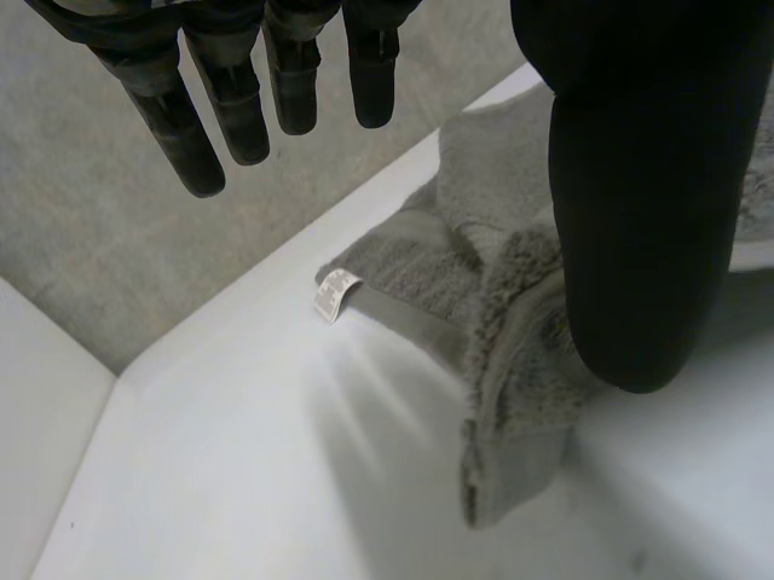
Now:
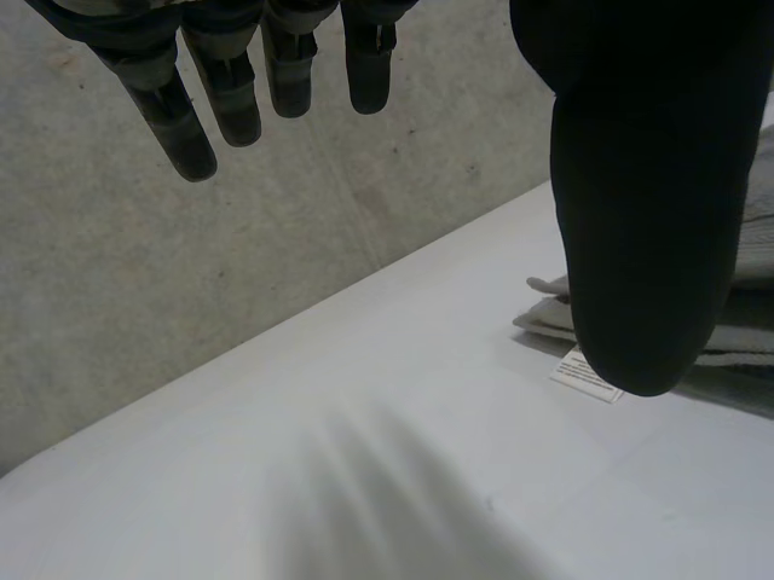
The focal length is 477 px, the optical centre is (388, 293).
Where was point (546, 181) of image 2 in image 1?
hidden
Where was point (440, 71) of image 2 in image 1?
out of view
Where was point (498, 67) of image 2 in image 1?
out of view
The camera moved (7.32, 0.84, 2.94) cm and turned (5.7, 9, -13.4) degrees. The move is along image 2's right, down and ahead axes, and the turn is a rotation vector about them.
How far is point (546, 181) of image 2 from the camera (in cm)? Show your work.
Same point in image 1: hidden, so can't triangulate
Depth by eye ≈ 82.0 cm
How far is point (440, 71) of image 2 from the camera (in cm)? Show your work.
Same point in image 1: out of view, so can't triangulate
Depth by eye ≈ 72.6 cm
